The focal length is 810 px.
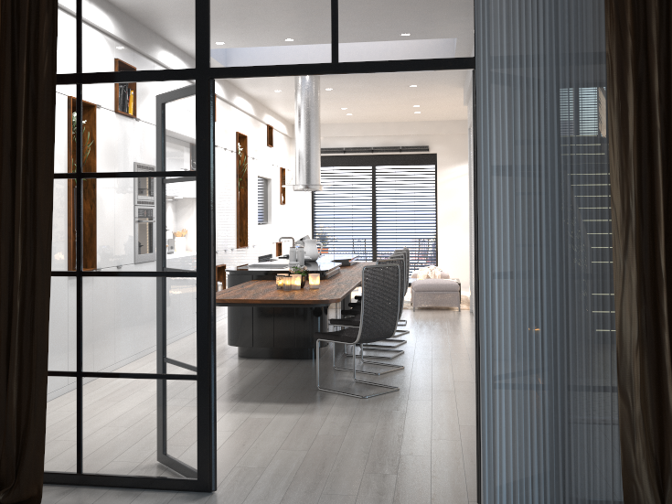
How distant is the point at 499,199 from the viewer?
12.0ft

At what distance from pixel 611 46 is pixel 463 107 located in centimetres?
1111

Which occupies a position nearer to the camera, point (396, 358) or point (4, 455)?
point (4, 455)

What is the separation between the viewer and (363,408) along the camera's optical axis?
5.99 metres

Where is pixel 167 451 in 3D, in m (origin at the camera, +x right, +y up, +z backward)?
(-0.86, -1.02, -4.16)

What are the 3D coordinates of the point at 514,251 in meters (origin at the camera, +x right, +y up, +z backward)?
(0.79, 0.01, -3.65)

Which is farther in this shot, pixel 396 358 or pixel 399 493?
pixel 396 358

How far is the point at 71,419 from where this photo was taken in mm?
4218

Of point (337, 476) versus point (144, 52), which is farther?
point (337, 476)

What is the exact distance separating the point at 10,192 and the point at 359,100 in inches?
390

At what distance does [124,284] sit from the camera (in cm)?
416

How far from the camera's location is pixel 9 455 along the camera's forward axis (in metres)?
3.84

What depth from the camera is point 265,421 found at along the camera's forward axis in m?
5.60

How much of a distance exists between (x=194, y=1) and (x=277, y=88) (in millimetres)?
8021

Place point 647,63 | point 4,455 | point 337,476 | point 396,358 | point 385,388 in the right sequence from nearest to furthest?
1. point 647,63
2. point 4,455
3. point 337,476
4. point 385,388
5. point 396,358

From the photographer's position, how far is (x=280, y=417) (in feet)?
18.7

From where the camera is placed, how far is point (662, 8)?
11.5 feet

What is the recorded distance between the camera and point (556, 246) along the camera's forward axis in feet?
11.9

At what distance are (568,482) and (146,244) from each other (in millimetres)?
2287

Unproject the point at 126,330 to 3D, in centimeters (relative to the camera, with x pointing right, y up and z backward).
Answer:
(-108, -41, -417)

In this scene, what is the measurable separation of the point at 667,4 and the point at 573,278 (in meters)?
1.25

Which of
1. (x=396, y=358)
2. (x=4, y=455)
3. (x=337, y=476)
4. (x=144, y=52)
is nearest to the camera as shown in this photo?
(x=4, y=455)

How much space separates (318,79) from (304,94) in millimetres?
311
